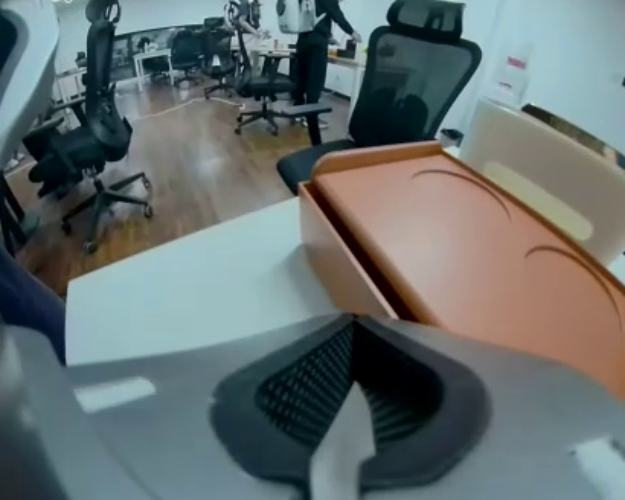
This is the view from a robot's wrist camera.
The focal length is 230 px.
I'd like to know which is nearer the camera: the spot at pixel x=418, y=173 or the box at x=483, y=264.
Options: the box at x=483, y=264 | the spot at pixel x=418, y=173
the box at x=483, y=264
From this vantage point, how far off is the spot at pixel x=441, y=179?
Options: 35 millimeters | 58 millimeters | 157 millimeters | 95 millimeters
157 millimeters
Can you see whether the spot at pixel x=212, y=105 or the spot at pixel x=499, y=55 is farther from the camera?
Options: the spot at pixel x=499, y=55 | the spot at pixel x=212, y=105
the spot at pixel x=212, y=105
how far is the spot at pixel x=232, y=266 from the box at x=483, y=264 in real life
Options: 181 millimeters | 264 millimeters
181 millimeters
Could you figure out which of the spot at pixel x=482, y=136 and the spot at pixel x=189, y=72 is farther away?
Options: the spot at pixel x=189, y=72 | the spot at pixel x=482, y=136
the spot at pixel x=189, y=72
